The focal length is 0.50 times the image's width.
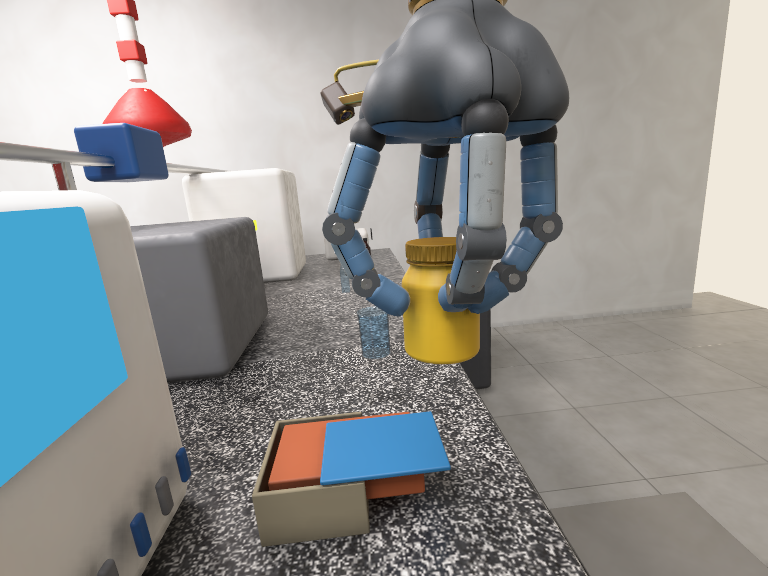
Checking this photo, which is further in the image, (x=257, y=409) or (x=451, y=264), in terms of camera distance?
(x=257, y=409)

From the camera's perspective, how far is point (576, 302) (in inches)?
146.71

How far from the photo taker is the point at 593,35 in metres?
3.17

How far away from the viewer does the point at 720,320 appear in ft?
11.40

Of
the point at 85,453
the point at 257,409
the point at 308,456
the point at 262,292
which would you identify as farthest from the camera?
the point at 262,292

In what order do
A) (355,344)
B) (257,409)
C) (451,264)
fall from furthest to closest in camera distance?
(355,344)
(257,409)
(451,264)

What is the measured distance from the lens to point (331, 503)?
545 mm

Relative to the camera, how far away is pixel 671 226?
142.21 inches

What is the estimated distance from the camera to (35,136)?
9.977 ft

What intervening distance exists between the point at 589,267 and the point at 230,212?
10.267ft

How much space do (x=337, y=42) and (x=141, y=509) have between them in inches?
131.13

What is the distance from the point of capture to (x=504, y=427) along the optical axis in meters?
2.24

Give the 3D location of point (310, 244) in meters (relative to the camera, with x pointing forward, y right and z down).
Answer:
(3.404, -0.630, -0.373)

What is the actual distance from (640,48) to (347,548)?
4.12 meters

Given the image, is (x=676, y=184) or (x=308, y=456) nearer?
(x=308, y=456)

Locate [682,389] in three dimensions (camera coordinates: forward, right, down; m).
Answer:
(2.474, 1.861, 0.633)

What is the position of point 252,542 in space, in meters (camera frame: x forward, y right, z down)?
(0.565, -0.187, 0.362)

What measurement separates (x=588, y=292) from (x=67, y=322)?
13.126ft

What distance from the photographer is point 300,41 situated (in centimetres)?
301.9

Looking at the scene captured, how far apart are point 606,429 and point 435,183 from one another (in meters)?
2.33

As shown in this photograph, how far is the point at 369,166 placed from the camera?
252mm

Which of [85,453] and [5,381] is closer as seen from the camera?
[5,381]

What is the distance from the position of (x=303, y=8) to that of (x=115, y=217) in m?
3.17
